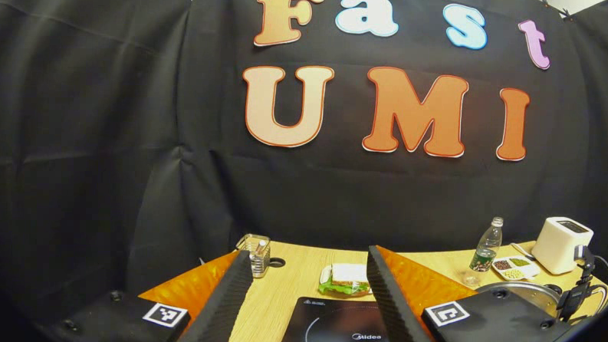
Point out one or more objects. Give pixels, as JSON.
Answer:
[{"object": "cooktop", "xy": [345, 340]}]

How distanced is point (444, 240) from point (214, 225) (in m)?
0.822

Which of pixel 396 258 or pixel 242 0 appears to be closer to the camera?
pixel 396 258

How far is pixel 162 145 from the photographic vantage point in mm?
699

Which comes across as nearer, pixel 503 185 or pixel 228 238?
pixel 503 185

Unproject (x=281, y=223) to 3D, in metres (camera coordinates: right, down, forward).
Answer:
(-0.078, 0.214, 0.854)

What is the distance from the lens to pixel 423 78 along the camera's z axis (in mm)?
650

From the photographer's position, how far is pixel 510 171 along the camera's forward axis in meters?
0.601

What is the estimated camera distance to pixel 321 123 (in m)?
0.745

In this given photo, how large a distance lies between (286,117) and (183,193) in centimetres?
46.9

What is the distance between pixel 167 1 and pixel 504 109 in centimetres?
126.1

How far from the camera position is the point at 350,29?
65.3 centimetres

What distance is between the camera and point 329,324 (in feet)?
1.308

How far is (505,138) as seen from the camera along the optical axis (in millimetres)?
594

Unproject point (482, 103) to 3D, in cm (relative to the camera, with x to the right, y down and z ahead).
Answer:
(57.8, -22.7, 60.9)

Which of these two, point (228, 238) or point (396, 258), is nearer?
point (396, 258)

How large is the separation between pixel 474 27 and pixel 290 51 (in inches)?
26.58

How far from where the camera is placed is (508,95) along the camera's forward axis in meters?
0.561
